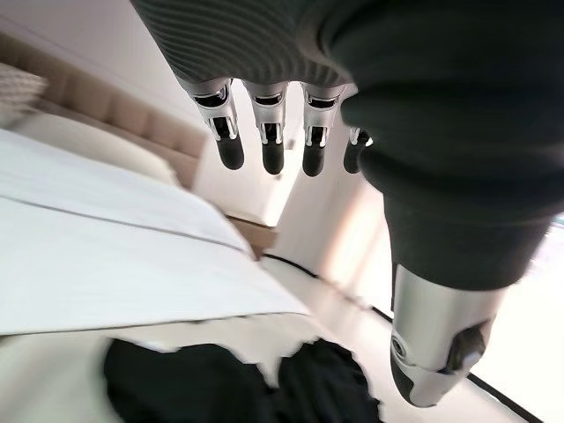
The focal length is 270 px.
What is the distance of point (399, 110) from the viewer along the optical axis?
0.050m

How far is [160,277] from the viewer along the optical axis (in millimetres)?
489

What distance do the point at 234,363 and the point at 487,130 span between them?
0.327 meters

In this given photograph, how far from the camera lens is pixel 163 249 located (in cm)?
60.6

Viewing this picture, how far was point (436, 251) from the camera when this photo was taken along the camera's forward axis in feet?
0.192

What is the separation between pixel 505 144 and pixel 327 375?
381 millimetres

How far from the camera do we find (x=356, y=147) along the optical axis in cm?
14.4

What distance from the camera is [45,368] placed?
24.4 centimetres

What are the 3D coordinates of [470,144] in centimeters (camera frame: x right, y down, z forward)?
(3.1, -1.4, 4.6)

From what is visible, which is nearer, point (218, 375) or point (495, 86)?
point (495, 86)

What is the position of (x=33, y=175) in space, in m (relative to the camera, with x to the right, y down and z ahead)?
(-0.618, -0.126, 0.668)

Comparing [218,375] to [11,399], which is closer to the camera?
[11,399]

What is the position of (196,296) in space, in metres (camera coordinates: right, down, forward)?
(-0.158, 0.120, 0.480)

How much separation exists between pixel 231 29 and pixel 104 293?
0.417 m

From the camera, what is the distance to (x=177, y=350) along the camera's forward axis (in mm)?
305

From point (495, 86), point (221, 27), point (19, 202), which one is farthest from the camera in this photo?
point (19, 202)

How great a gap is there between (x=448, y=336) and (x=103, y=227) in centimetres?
67.0

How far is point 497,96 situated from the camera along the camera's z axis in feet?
0.139

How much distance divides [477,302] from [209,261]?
2.126ft

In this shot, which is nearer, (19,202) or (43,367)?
(43,367)

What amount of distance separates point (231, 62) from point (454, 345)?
9.5cm

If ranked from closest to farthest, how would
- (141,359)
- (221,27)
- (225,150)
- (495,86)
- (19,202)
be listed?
(495,86), (221,27), (225,150), (141,359), (19,202)

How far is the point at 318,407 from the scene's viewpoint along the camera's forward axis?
0.304m
